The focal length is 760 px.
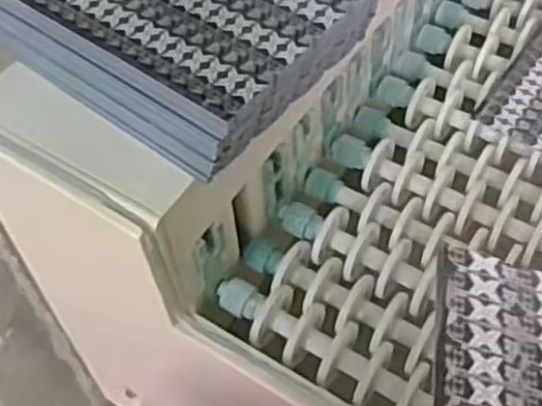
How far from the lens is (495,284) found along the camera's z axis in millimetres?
328

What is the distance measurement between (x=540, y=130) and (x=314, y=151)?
161 millimetres

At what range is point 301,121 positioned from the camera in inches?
19.37

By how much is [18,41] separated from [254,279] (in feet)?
0.684

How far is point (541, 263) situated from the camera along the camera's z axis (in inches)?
18.96

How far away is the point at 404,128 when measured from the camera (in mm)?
566

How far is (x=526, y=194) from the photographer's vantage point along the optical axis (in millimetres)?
519

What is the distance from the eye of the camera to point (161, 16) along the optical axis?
0.406 metres

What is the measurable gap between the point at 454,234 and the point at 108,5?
0.873ft

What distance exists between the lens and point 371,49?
1.799ft

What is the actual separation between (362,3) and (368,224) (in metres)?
0.159

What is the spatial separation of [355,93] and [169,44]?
7.91 inches

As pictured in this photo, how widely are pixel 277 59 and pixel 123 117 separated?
9.4cm

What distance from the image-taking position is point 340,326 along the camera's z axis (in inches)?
18.30

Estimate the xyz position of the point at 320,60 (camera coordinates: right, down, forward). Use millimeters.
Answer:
(29, -81, 420)

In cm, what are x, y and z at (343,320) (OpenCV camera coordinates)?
(4.5, 7.0, 46.5)

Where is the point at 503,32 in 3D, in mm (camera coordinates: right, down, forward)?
(193, -141, 609)

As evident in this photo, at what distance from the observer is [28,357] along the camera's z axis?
1114 mm
